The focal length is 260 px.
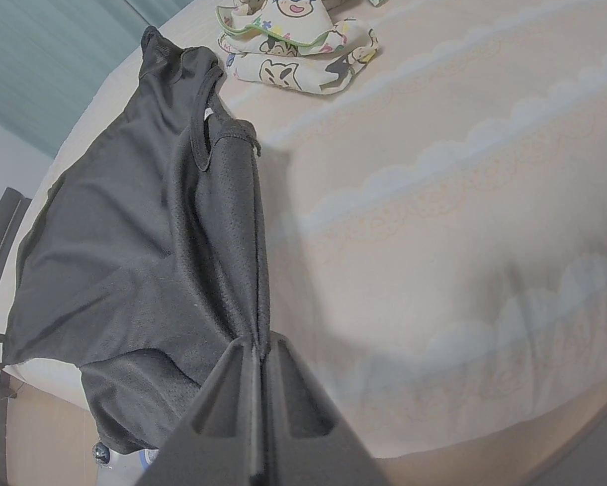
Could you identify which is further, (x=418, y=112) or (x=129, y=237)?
(x=129, y=237)

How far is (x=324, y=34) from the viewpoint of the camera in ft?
0.508

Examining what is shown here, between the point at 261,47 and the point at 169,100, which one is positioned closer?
the point at 261,47

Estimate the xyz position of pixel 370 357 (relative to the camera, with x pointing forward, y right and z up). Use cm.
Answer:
(9.8, 2.7, -4.4)

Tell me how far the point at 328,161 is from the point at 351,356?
98 mm

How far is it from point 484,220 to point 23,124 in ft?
9.105

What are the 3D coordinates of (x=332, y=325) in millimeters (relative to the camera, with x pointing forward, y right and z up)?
(108, 13, -34)

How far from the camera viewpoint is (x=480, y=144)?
0.348ft

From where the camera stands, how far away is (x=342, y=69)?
15.4 cm

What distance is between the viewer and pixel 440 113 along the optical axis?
4.74 inches

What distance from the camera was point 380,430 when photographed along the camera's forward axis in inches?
3.65

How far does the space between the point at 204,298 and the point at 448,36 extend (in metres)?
0.224

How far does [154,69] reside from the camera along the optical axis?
286 millimetres

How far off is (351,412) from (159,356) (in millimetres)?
101

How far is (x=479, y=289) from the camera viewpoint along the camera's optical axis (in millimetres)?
90

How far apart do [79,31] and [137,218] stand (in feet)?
6.126

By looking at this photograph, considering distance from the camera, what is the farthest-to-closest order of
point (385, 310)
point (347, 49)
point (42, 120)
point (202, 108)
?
1. point (42, 120)
2. point (202, 108)
3. point (347, 49)
4. point (385, 310)

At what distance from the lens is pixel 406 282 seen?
103 mm

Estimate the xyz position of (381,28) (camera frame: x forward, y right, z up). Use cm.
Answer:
(16.9, 7.3, 17.2)

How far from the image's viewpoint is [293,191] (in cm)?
14.3

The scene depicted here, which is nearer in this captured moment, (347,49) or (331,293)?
(331,293)

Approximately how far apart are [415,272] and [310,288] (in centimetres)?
4.5

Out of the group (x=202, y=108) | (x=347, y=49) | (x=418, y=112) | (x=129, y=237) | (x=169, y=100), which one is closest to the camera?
(x=418, y=112)
